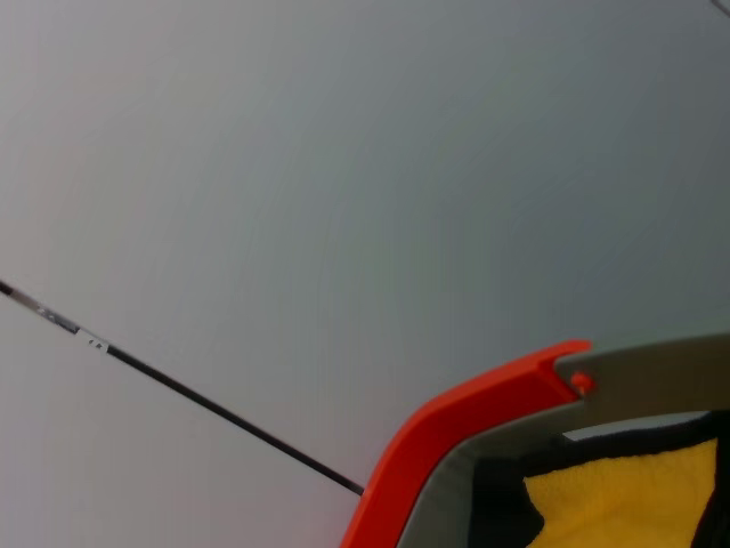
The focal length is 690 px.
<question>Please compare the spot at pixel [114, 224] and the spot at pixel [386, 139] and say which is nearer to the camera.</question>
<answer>the spot at pixel [114, 224]</answer>
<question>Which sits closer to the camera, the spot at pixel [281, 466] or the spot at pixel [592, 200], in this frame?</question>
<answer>the spot at pixel [281, 466]</answer>
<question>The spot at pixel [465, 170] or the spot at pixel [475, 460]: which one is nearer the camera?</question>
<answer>the spot at pixel [475, 460]</answer>
